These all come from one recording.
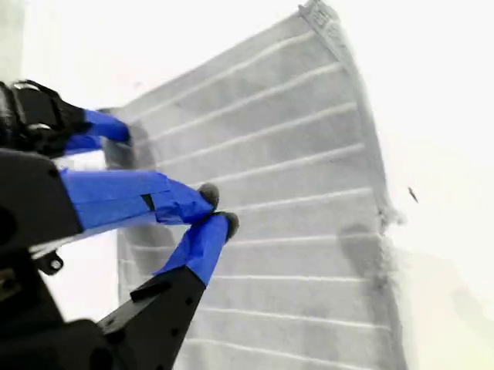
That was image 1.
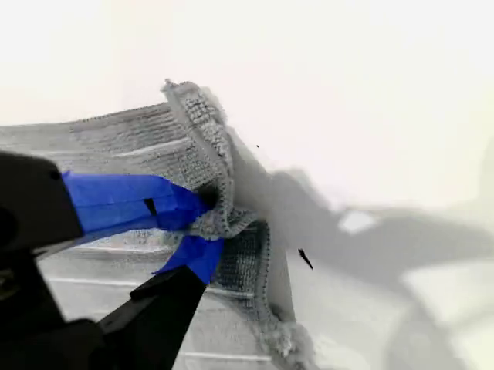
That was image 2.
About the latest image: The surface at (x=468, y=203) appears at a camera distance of 4.9in.
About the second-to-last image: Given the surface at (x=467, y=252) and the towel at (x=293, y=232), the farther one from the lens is the towel at (x=293, y=232).
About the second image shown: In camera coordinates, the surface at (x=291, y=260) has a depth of 6.1in.
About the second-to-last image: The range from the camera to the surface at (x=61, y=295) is 18.5in.
